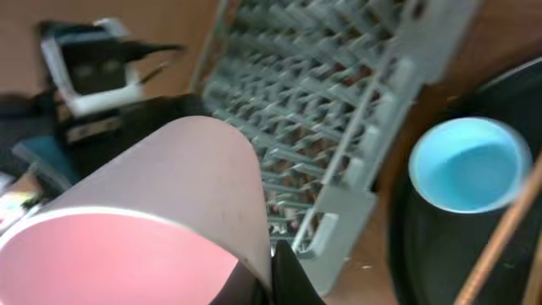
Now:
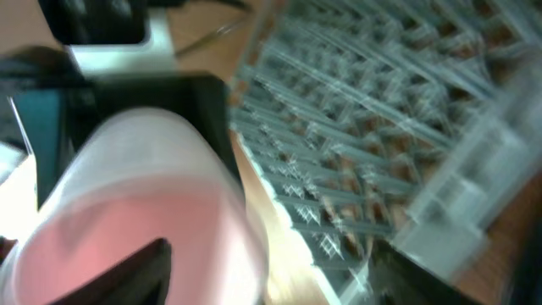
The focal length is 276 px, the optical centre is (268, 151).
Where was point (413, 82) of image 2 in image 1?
[323, 102]
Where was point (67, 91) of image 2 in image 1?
moved
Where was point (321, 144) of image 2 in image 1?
[263, 154]
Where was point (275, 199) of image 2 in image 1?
hidden
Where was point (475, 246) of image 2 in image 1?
[368, 202]
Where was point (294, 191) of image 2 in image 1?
hidden
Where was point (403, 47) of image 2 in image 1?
[313, 79]
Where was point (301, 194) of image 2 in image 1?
hidden
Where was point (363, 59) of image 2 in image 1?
[288, 88]
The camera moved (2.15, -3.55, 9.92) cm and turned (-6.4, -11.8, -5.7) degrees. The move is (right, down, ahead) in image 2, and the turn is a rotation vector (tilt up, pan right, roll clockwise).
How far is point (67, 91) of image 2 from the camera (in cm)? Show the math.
In image 1: it moved, so can't triangulate
Estimated depth ≈ 14.9 cm
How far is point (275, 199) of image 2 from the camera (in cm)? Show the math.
In image 1: hidden, so can't triangulate
Estimated depth ≈ 43.2 cm
